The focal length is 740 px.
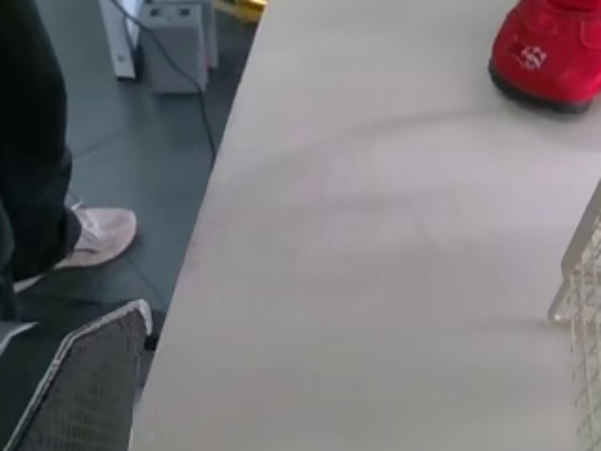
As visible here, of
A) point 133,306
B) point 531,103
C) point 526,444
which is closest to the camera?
point 133,306

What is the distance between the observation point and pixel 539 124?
17.46 inches

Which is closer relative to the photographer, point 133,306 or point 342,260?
point 133,306

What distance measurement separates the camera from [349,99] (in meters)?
0.46

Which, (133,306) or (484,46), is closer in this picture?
(133,306)

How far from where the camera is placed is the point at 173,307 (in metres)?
0.36

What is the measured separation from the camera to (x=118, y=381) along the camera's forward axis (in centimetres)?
9.2

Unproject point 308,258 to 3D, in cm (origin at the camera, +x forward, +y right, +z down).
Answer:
(37.8, 0.4, 1.7)

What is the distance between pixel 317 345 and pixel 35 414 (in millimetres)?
281

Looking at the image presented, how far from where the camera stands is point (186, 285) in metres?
0.37

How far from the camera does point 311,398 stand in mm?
326

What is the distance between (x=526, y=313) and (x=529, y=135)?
128 millimetres

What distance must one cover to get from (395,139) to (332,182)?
0.165 ft

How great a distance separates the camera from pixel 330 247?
38.4 centimetres

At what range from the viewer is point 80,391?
0.258ft

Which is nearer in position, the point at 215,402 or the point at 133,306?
the point at 133,306

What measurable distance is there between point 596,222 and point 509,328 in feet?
0.25

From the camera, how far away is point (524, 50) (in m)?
0.44

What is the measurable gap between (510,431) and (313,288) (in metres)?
0.12

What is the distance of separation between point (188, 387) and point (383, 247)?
0.403 feet

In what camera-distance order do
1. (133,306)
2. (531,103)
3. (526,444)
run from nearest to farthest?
1. (133,306)
2. (526,444)
3. (531,103)

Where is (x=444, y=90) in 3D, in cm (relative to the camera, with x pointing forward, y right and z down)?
(46.4, 8.8, -8.2)

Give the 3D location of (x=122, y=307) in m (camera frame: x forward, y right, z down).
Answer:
(0.097, -0.023, 0.011)
